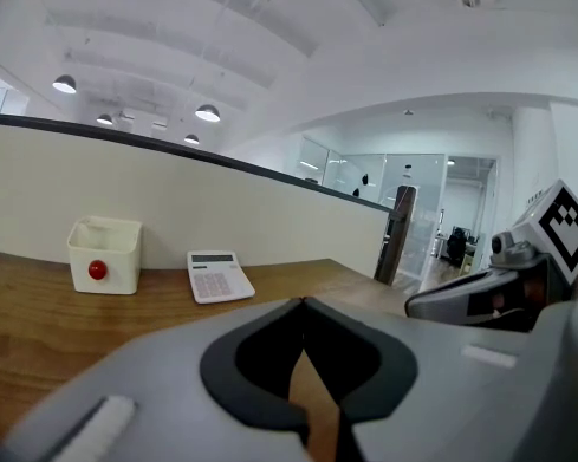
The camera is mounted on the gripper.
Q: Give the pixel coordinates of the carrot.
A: no carrot visible
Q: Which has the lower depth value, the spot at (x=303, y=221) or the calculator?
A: the calculator
